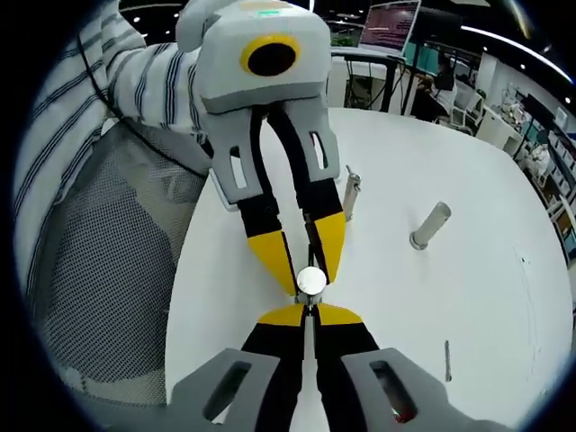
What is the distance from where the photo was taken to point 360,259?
19.6 cm

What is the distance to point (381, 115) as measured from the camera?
0.426 m

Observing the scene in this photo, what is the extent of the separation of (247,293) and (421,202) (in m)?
0.264

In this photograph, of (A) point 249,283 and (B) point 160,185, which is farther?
(B) point 160,185

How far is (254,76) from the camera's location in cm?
7.4

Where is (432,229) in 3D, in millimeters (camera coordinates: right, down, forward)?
(143, 9, 171)

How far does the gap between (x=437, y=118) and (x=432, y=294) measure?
2233 millimetres

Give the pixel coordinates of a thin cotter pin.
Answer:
(309, 310)

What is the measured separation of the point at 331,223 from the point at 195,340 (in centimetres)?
17.2

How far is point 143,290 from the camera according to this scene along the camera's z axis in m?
0.163

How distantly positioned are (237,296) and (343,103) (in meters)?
1.977

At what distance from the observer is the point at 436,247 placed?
20.0 cm

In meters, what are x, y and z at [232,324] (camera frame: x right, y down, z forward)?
(-0.065, 0.100, 0.155)

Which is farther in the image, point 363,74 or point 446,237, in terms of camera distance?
point 363,74

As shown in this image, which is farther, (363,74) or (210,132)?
(363,74)

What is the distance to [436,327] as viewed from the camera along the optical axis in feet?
0.466

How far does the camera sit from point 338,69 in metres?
1.333

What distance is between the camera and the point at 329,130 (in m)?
0.116
